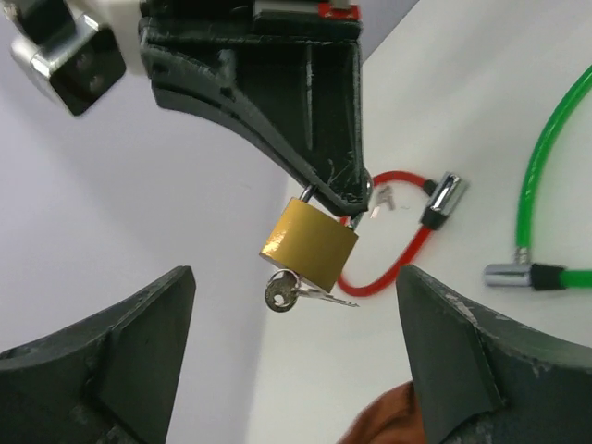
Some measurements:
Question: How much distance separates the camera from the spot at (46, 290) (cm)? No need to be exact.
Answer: It's 65 cm away.

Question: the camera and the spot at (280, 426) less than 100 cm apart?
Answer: yes

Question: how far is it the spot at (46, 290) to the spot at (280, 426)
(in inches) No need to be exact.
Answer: About 17 in apart.

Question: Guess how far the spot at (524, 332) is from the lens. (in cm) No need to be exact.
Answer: It's roughly 8 cm from the lens.

